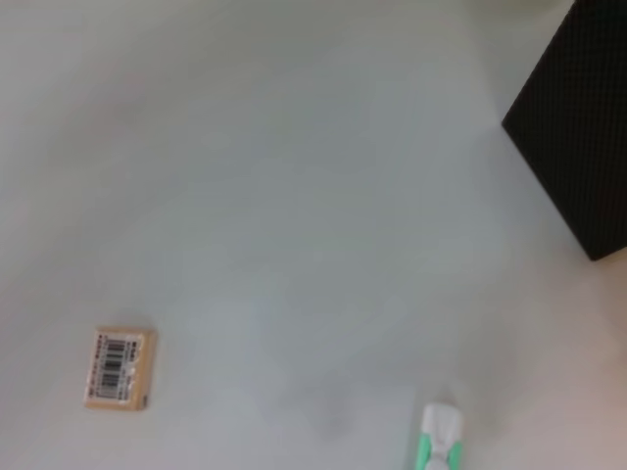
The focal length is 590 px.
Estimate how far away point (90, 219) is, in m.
0.26
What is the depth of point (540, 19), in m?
0.27
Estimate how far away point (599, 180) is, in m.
0.21
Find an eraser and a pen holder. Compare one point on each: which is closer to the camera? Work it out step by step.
Eraser: pixel (120, 368), depth ≈ 23.5 cm
Pen holder: pixel (578, 127), depth ≈ 20.6 cm
Compare the depths: 20.6 < 23.5
Answer: pen holder
